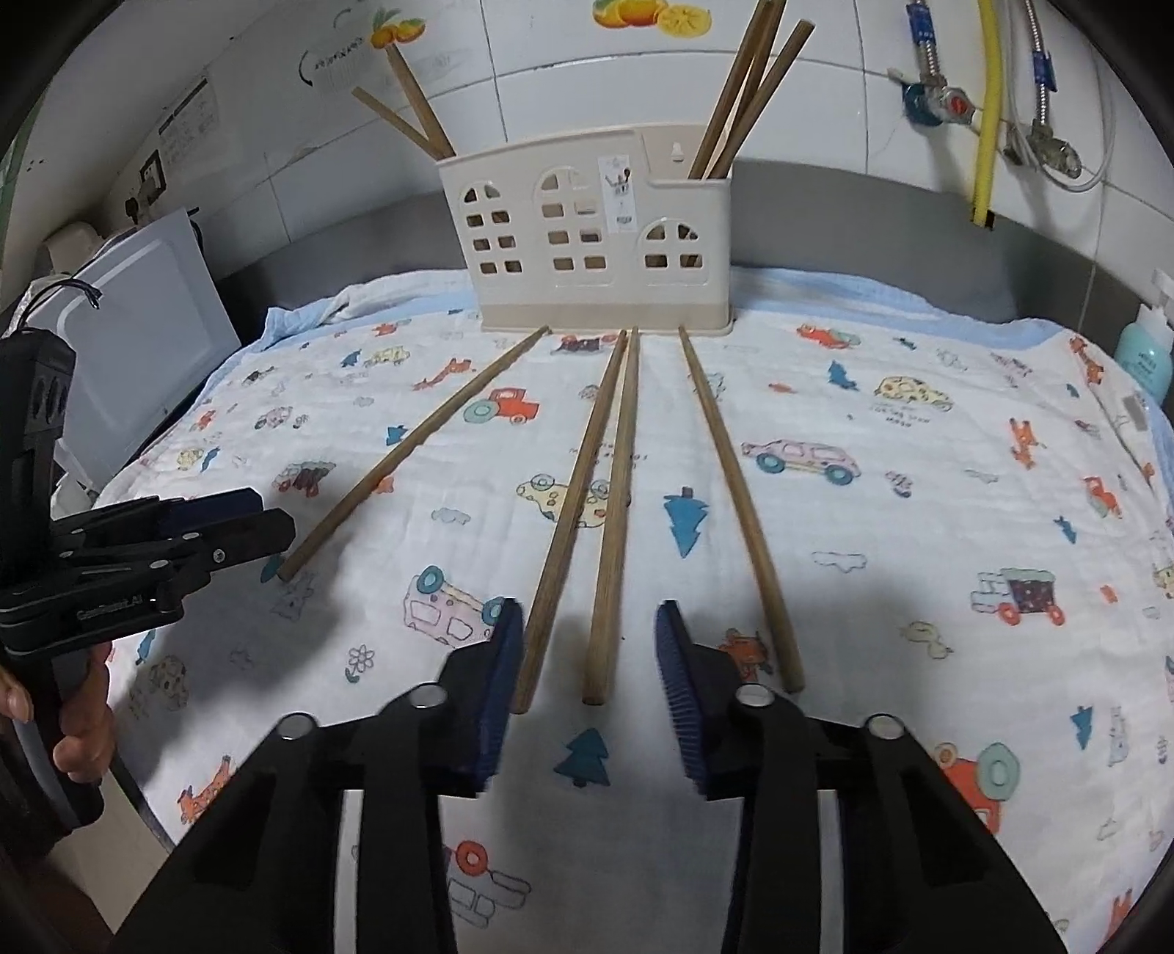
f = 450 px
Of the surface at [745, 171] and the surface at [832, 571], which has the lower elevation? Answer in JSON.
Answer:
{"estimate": "surface at [832, 571]"}
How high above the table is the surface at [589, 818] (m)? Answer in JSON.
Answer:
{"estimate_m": 0.000}
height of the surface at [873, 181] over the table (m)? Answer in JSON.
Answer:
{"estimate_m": 0.107}
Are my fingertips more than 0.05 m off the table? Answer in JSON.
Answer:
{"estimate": false}
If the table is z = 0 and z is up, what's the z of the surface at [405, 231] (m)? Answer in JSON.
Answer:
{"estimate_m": 0.077}
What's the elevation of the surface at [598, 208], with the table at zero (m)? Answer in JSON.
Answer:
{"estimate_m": 0.089}
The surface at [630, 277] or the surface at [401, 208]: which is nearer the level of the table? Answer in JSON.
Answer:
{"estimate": "surface at [630, 277]"}
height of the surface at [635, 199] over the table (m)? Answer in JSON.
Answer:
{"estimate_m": 0.094}
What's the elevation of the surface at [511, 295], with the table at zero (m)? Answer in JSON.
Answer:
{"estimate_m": 0.028}
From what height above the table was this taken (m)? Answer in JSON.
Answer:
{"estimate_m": 0.139}
